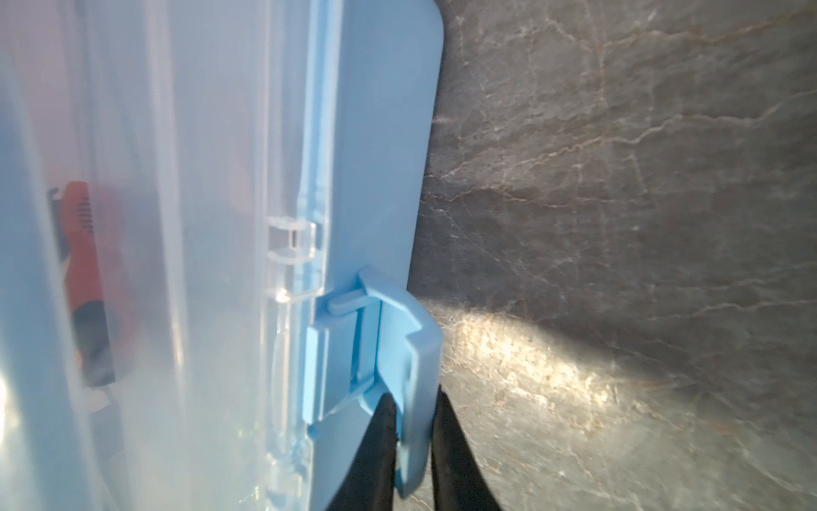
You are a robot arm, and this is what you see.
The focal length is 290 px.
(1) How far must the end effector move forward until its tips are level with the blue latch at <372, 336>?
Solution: 0.014 m
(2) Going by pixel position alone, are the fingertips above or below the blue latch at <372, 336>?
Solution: below
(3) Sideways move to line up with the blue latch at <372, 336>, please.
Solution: 0.013 m left
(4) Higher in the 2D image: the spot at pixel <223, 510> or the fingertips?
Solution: the fingertips
